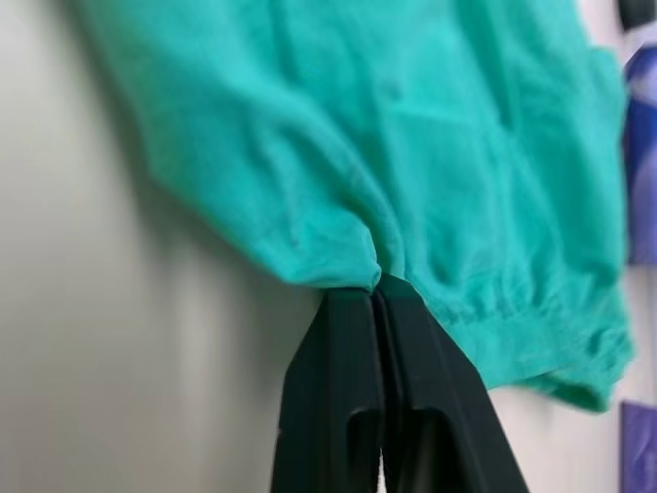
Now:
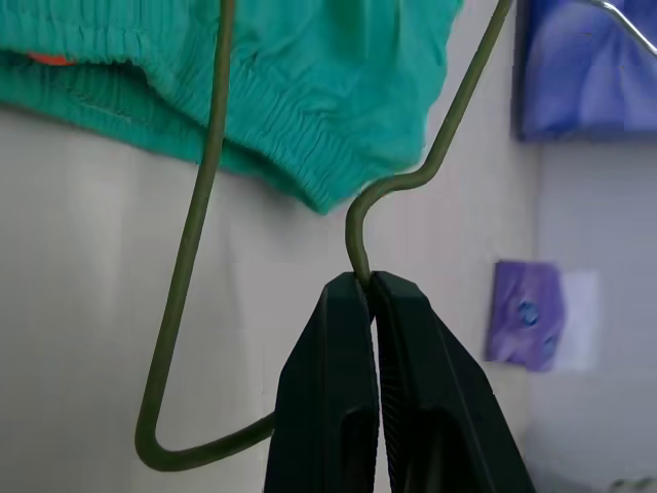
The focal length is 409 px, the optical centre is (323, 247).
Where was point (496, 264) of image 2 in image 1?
[621, 406]
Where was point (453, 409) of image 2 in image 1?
on the gripper
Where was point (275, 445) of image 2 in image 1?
on the gripper
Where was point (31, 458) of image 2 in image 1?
out of view
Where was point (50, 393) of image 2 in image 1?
out of view
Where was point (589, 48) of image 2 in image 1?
out of view
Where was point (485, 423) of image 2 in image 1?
on the gripper
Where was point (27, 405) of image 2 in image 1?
out of view
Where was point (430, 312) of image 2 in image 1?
on the gripper
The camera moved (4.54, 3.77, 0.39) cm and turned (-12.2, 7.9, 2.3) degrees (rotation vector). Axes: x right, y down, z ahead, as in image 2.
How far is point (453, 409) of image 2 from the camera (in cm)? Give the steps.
Same point in image 1: it moves with the camera, so can't triangulate
Depth by eye ≈ 6.1 cm
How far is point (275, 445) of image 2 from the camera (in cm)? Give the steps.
Same point in image 1: it moves with the camera, so can't triangulate
Depth by eye ≈ 5.9 cm
